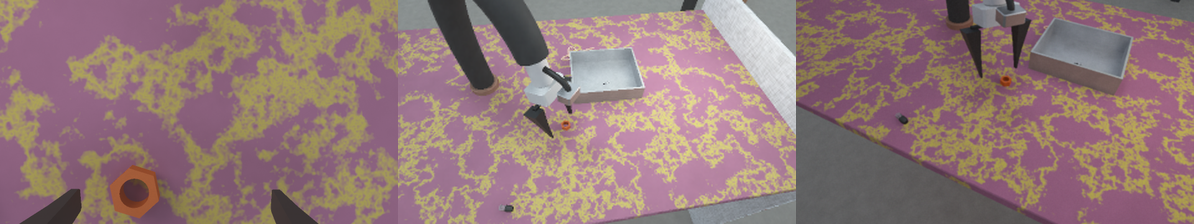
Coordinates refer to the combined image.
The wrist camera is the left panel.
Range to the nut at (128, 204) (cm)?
Estimated at 18 cm.
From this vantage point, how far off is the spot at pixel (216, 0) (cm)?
Roughly 20 cm from the viewpoint.
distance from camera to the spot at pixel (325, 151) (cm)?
Estimated at 20 cm.
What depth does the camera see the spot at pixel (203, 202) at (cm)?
Somewhere near 19 cm.
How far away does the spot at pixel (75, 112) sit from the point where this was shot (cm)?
About 19 cm from the camera.
